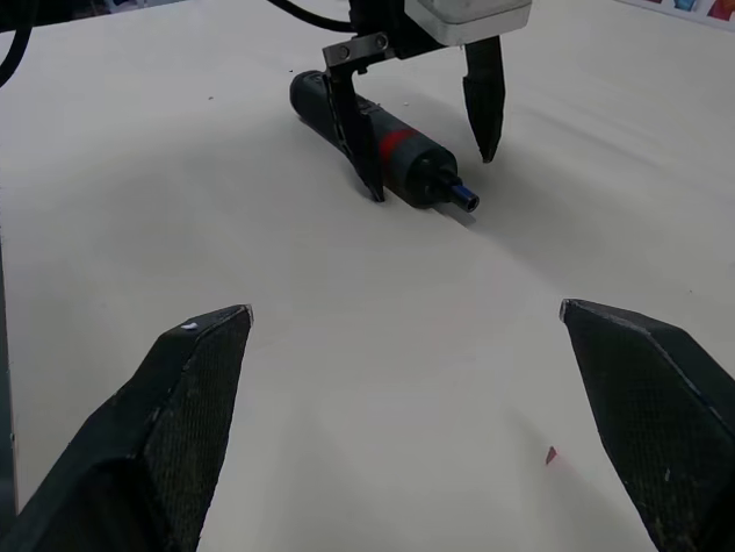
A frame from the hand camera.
pixel (214, 456) z distance from camera (centimetres): 7.8
distance from camera to pixel (699, 358) (centimetres): 6.8
depth at pixel (14, 403) (centimetres): 18.6
